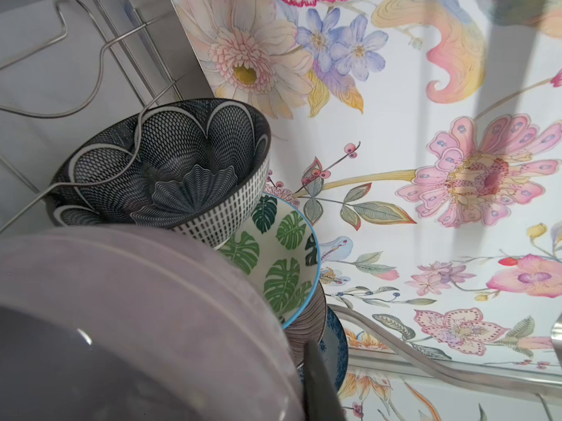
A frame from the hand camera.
1. What's the depth to the point at (146, 158)? Answer in centimetres. Reply in plain English.
Close to 18 cm.
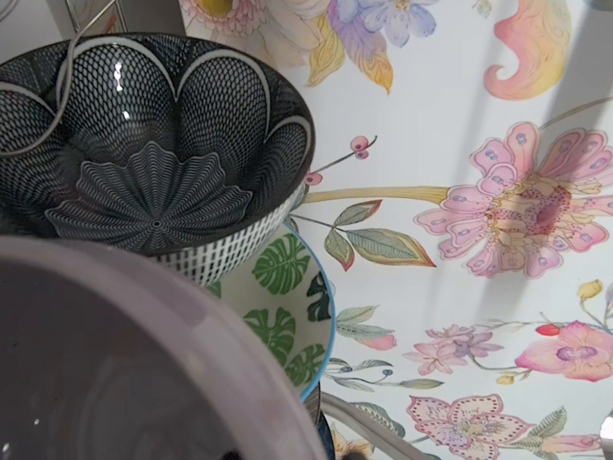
2. What's the depth to the point at (557, 383)? Answer in centimetres. Reply in plain English.
Close to 52 cm.
